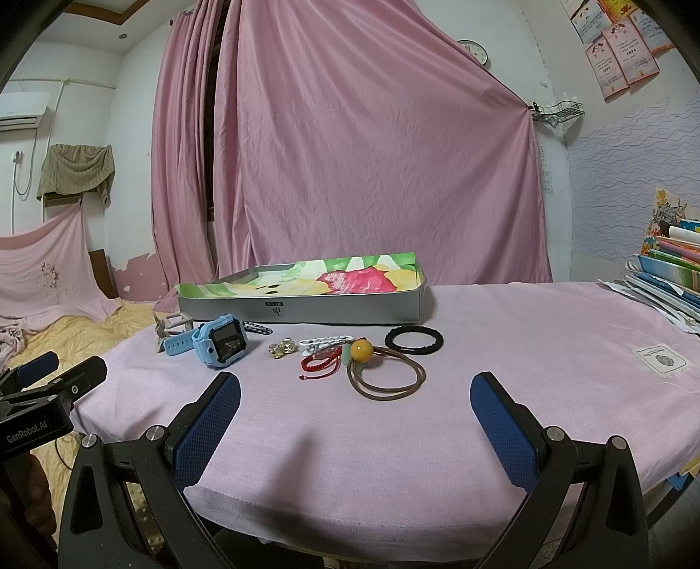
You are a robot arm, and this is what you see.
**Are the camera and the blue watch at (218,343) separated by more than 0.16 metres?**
yes

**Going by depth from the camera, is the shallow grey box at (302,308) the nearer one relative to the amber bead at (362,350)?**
no

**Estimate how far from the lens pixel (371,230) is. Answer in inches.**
44.8

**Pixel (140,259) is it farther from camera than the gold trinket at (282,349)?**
yes

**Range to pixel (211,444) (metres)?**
0.077

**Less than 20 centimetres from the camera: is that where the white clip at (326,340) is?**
no

